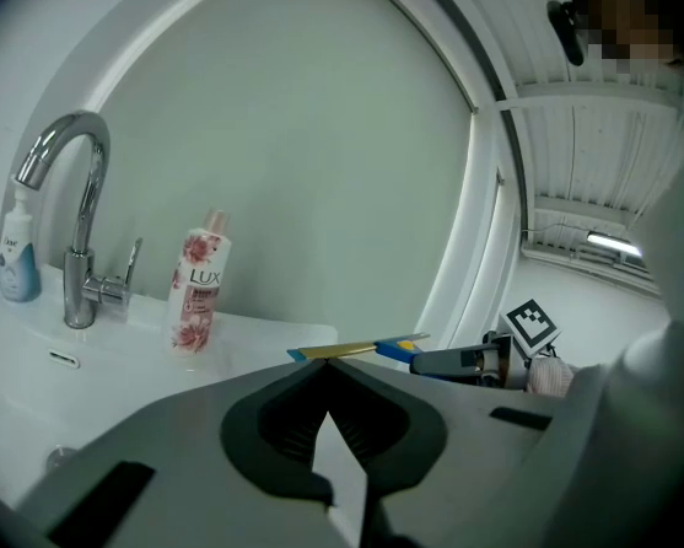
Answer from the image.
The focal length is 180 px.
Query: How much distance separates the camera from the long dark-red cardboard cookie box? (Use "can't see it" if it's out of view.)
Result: can't see it
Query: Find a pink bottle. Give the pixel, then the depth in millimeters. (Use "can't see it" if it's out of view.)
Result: (195,288), 193 mm
